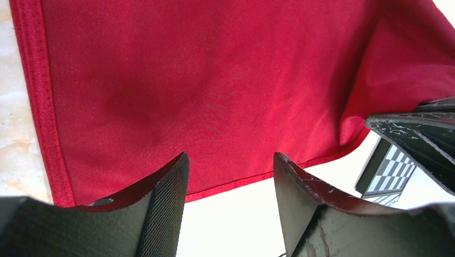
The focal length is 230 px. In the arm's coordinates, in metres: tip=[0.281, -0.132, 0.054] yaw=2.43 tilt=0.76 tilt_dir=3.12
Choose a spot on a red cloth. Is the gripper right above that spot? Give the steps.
Red cloth: pixel (234, 80)
Going straight down, the gripper lands at: (199, 136)
Error right in the picture ≈ 0.031 m
Error up in the picture ≈ 0.040 m
Picture right, in the arm's axes = (cos(yaw), sin(yaw)) = (cos(2.43), sin(2.43)) = (-0.757, 0.653)
Picture up, in the arm's axes = (-sin(yaw), cos(yaw)) = (-0.653, -0.757)
Move = error right × picture right + error up × picture up = 0.031 × (-0.757, 0.653) + 0.040 × (-0.653, -0.757) = (-0.050, -0.010) m
Goal = tip + move = (0.281, -0.132) + (-0.050, -0.010) = (0.231, -0.142) m
Distance to move = √((-0.050)² + (-0.010)²) = 0.051 m
Lined up (within 0.02 m)? 0.051 ≥ 0.02, so no
